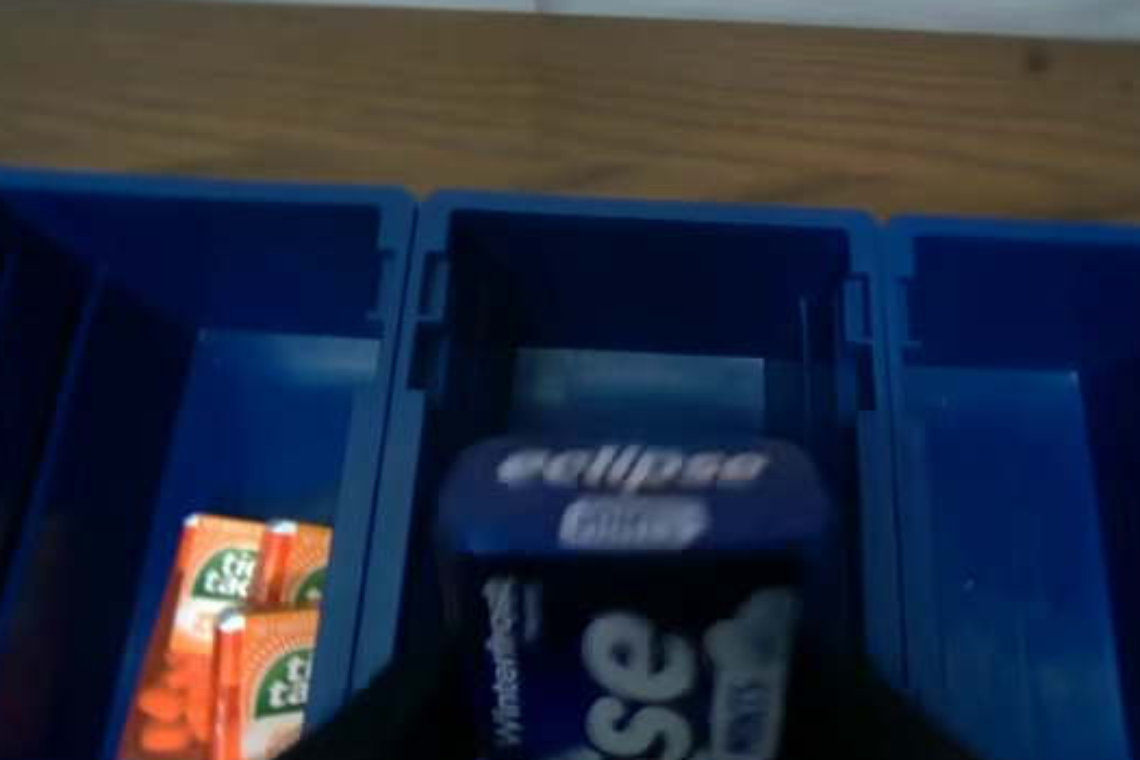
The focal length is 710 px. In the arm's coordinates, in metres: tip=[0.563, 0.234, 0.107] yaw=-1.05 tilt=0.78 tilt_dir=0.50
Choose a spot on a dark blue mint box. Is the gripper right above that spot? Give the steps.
Dark blue mint box: pixel (626, 580)
Where the gripper would land: (645, 608)
Offset right in the picture ≈ -0.002 m
Offset up in the picture ≈ 0.002 m
Picture right, in the arm's axes = (cos(yaw), sin(yaw)) = (cos(-1.05), sin(-1.05)) = (0.498, -0.867)
Picture up, in the arm's axes = (-sin(yaw), cos(yaw)) = (0.867, 0.498)
Move = offset right · picture right + offset up · picture up = -0.002 · (0.498, -0.867) + 0.002 · (0.867, 0.498) = (0.001, 0.003) m
Target = tip + move = (0.563, 0.234) + (0.001, 0.003) = (0.564, 0.237) m
Distance to move = √(0.001² + 0.003²) = 0.003 m
Lined up (within 0.02 m)? 0.003 < 0.02, so yes
